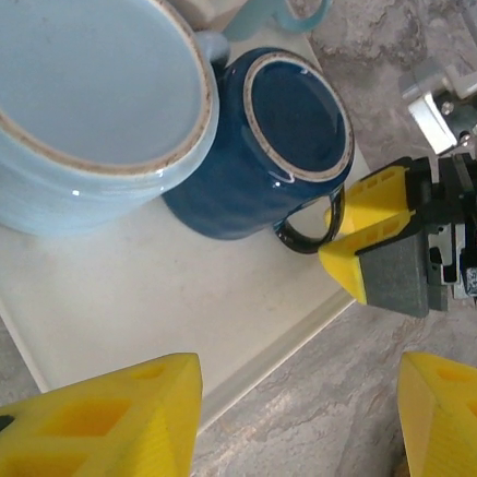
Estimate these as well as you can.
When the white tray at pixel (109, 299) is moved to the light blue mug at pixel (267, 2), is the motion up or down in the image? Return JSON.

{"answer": "up"}

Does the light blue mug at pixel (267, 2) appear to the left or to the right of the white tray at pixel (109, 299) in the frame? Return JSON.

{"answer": "right"}

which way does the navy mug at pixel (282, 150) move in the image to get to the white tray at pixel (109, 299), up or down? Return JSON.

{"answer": "down"}

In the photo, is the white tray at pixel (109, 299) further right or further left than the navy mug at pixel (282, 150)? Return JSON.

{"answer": "left"}

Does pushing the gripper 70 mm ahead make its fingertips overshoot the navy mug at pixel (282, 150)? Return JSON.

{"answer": false}

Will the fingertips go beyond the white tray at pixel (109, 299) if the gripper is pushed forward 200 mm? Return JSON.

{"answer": true}

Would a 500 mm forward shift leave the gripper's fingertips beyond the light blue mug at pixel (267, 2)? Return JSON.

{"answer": true}

